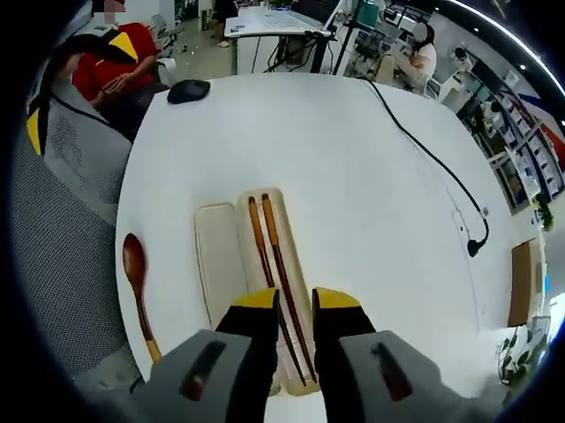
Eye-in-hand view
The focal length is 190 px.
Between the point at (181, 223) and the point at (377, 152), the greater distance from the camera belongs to the point at (377, 152).
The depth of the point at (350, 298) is 0.089 m.
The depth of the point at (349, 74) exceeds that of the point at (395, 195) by 1.670 m.
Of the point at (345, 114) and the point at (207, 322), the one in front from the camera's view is the point at (207, 322).
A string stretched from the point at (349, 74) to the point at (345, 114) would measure 2.319 m.
